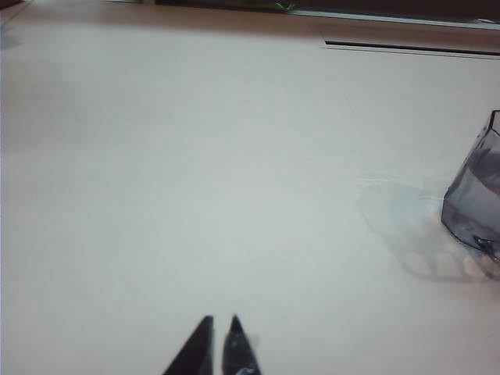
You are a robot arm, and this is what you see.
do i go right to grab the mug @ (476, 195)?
Yes.

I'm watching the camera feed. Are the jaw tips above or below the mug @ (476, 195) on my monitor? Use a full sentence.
The jaw tips appear below the mug @ (476, 195) in the picture.

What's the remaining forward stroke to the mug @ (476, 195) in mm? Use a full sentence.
Depth-wise, along the approach, the mug @ (476, 195) lies in front of the fingers by 184 mm.

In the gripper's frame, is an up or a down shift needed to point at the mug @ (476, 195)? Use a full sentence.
In the gripper frame, the vertical direction toward the mug @ (476, 195) is down.

